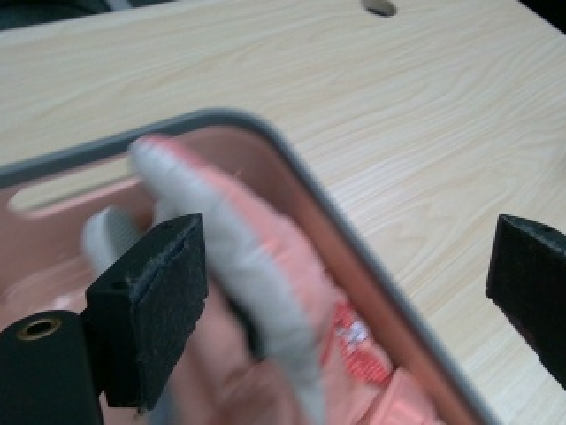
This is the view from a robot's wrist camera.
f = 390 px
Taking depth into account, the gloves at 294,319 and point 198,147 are 5 inches apart.
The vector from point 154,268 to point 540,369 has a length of 12 inches.
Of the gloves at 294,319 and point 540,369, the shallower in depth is the gloves at 294,319.
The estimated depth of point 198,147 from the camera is 9 inches.
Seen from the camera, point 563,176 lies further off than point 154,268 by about 12 inches.
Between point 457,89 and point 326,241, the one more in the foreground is point 326,241.
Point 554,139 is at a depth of 16 inches.
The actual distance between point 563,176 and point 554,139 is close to 2 inches.
